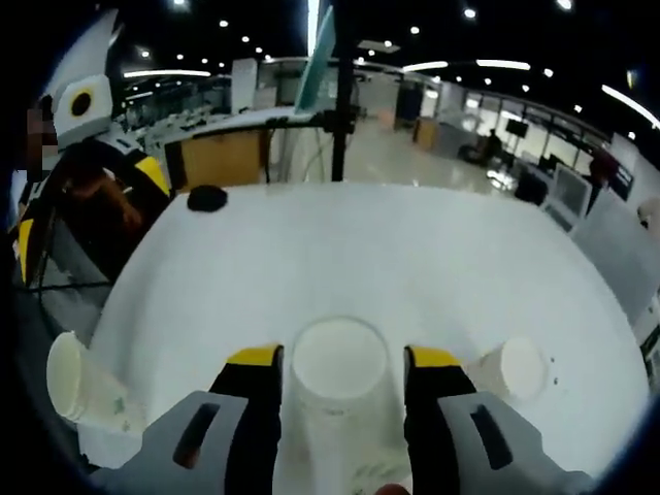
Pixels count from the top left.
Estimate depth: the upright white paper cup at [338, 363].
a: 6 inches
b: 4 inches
b

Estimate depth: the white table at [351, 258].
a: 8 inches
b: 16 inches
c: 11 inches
c

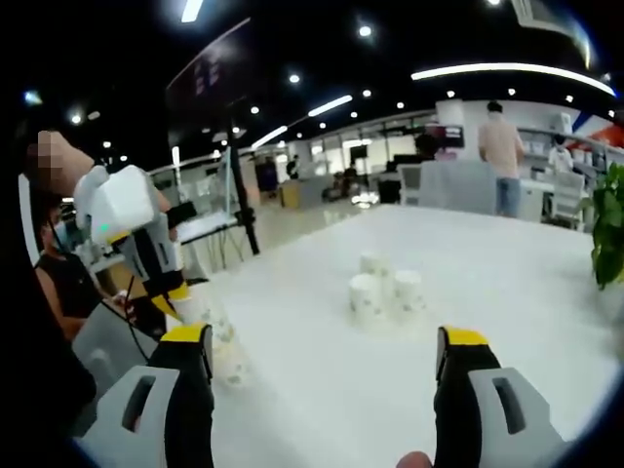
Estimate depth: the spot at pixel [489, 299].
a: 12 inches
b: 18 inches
a

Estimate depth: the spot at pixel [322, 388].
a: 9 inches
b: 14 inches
a

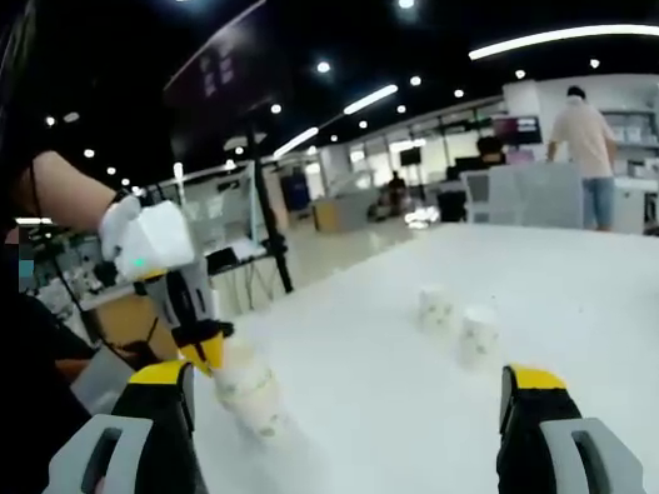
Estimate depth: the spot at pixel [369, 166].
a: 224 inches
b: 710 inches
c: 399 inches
a

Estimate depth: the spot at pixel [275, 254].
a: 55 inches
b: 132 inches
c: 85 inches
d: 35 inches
d

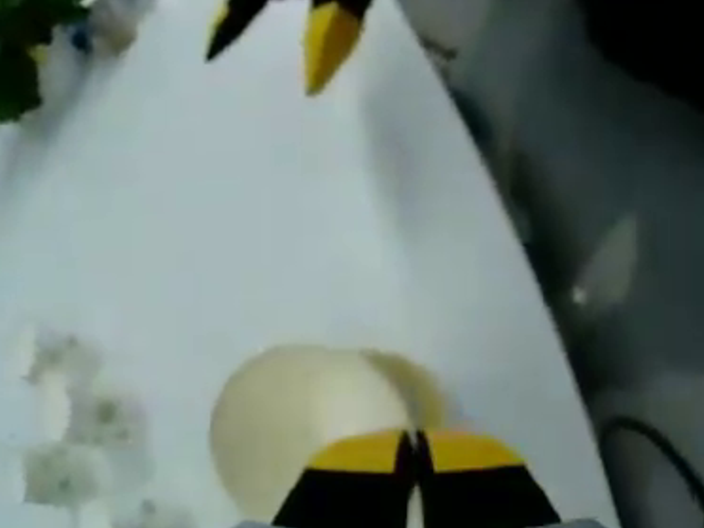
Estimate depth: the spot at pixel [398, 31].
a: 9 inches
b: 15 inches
b

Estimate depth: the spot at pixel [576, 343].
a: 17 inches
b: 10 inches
b

